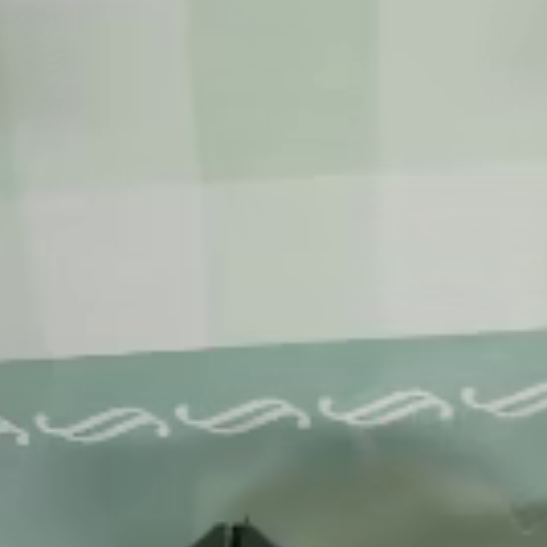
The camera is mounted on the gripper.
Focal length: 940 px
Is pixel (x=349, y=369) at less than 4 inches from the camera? No.
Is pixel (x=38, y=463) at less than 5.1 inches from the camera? No.
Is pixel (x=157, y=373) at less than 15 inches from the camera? Yes.
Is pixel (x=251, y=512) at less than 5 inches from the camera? No.
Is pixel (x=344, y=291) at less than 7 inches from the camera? No.
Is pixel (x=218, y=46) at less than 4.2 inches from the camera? No.
